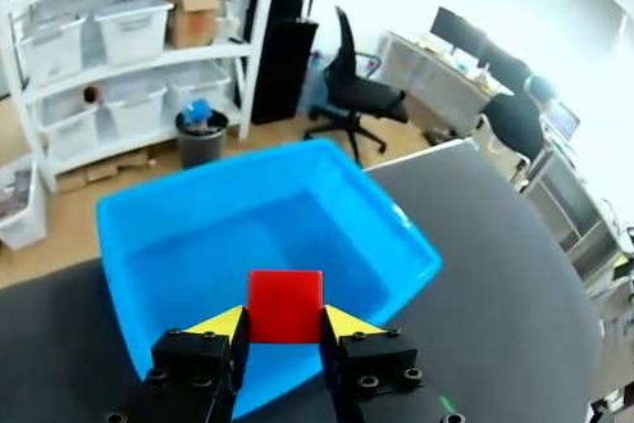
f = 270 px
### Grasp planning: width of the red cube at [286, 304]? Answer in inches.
around 1.3 in

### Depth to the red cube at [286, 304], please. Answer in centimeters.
around 11.0 cm

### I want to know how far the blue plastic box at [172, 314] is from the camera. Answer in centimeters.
around 19.4 cm

